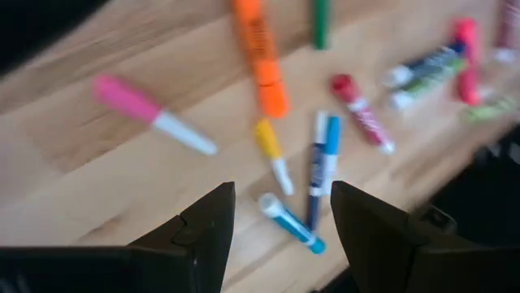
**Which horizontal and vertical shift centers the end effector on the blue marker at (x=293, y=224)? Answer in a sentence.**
Lining up the fingers on the blue marker at (x=293, y=224) means moving them 2.1 cm right and 10.2 cm down.

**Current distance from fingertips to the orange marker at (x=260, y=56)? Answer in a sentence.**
The orange marker at (x=260, y=56) lies roughly 10.9 cm from the fingertips.

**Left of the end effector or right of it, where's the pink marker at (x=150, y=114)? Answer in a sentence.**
Relative to the end effector, the pink marker at (x=150, y=114) falls on the left.

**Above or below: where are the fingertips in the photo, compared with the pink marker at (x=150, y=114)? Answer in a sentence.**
The fingertips appear below the pink marker at (x=150, y=114) in the photo.

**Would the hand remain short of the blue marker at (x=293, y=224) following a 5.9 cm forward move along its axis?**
Yep.

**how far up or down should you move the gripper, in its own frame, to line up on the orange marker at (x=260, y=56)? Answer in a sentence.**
The up/down offset of the orange marker at (x=260, y=56) from the tool axis, in the tool frame, is 5.3 cm up.

